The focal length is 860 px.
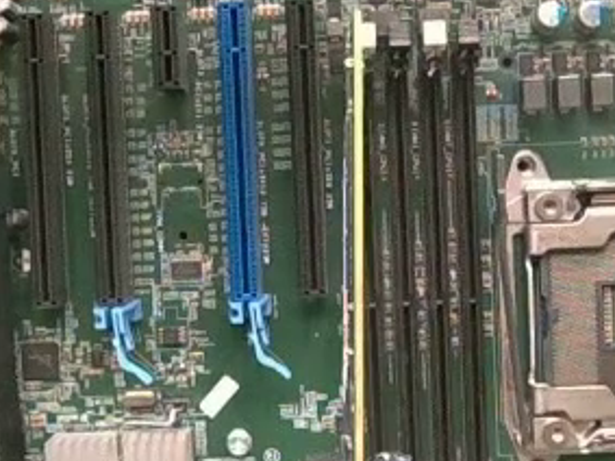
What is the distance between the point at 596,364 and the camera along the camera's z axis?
10.42 inches

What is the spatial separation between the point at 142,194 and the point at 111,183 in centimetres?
1.2

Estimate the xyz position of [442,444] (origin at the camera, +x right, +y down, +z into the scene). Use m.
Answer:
(0.042, 0.066, 0.267)

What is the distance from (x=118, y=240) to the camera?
25.8cm

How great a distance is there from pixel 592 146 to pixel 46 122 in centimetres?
16.7

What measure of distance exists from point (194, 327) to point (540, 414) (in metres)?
0.110

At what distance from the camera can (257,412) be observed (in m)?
0.271

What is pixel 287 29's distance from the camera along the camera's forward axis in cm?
25.6

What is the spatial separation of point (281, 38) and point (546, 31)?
0.266 feet

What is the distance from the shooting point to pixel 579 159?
264mm

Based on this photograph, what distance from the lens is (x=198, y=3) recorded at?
0.865ft

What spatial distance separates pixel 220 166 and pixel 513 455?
128 millimetres

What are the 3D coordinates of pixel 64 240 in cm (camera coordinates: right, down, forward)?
(-7.6, 0.3, 26.7)

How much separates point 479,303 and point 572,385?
38 millimetres

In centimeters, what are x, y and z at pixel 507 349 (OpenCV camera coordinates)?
(6.2, 3.7, 26.6)

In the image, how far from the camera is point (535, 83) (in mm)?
258

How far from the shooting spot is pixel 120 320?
0.254 meters

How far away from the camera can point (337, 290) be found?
268 mm
